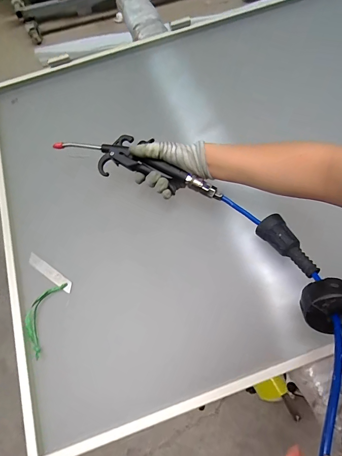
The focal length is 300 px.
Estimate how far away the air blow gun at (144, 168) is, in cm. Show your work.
Edges: (53, 147), (221, 194)
Physical size ~ 30.5 cm
Size in pixels = sqrt((221 - 53)**2 + (194 - 147)**2) = 174 px
Depth = focal length * physical size / size in pixels = 300 * 30.5 / 174 = 52.6 cm
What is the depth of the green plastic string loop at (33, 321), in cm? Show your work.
Edges: (65, 282), (35, 359)
Physical size ~ 13.1 cm
Size in pixels = sqrt((65 - 35)**2 + (359 - 282)**2) = 83 px
Depth = focal length * physical size / size in pixels = 300 * 13.1 / 83 = 47.3 cm
